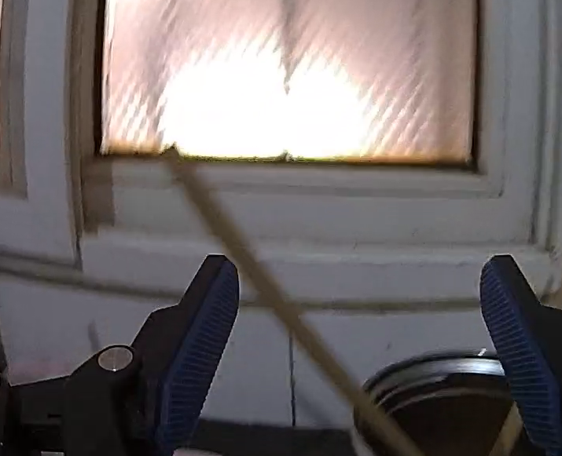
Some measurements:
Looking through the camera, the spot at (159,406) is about 74 mm away.
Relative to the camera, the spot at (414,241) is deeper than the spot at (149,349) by 268 mm.
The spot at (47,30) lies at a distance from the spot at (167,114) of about 128 mm.
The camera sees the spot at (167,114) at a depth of 385 mm.
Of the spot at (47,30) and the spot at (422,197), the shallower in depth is the spot at (47,30).
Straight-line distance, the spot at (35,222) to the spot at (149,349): 288 mm.
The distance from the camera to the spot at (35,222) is 325 mm.
